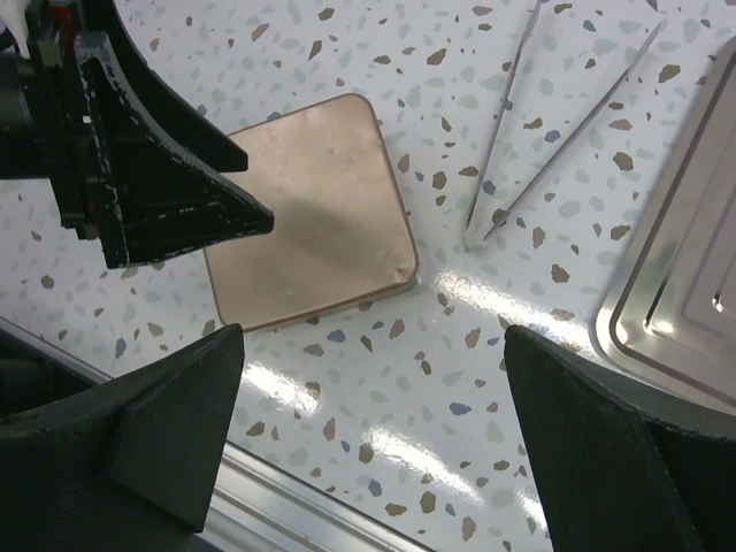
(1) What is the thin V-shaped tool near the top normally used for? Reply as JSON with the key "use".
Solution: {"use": "gripping and picking up small items"}
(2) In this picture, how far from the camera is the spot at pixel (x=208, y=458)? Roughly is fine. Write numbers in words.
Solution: Twelve centimetres
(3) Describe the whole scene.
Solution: A copper-coloured, rounded rectangular metal tin lies on a glossy white surface with brown, grey and blue speckles. A V-shaped pair of tongs or tweezers and part of a silver metal tray or lid are to its right. A black gripper reaches in from the left, and two dark gripper fingers show at the bottom.
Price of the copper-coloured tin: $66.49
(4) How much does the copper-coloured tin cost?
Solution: $66.49
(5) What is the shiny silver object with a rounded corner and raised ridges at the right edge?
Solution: A metal tray or lid
